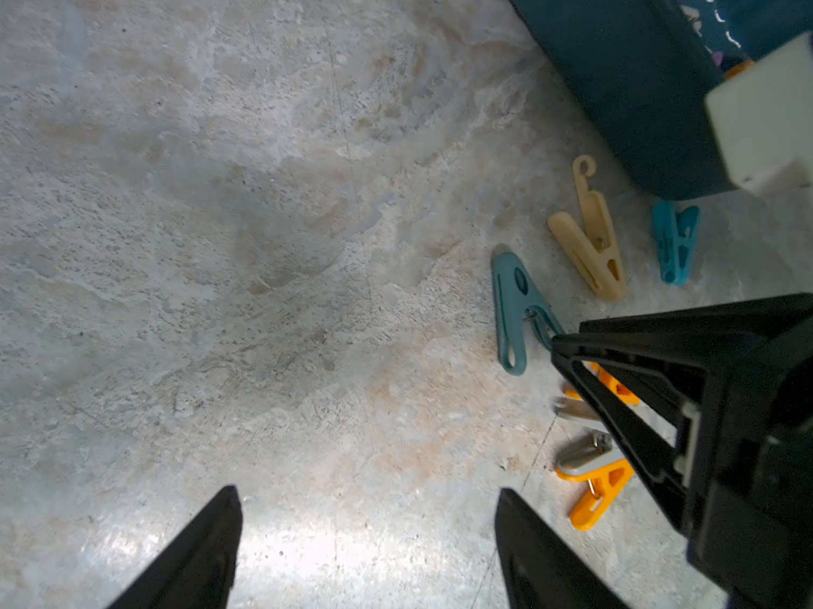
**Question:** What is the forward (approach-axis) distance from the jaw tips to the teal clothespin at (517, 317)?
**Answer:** 9.7 cm

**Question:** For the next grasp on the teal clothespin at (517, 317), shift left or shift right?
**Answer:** right

